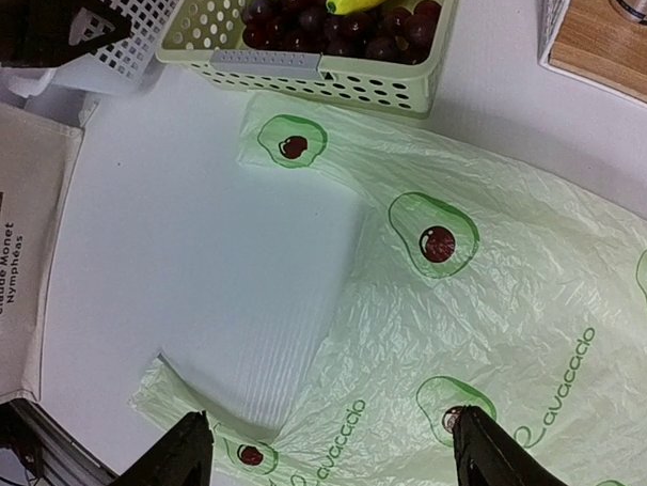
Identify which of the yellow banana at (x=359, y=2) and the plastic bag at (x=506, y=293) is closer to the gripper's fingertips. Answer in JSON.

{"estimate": "plastic bag"}

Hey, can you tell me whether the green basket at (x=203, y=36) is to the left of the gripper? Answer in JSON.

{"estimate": true}

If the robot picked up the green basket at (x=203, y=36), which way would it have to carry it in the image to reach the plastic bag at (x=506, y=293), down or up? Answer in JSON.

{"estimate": "down"}

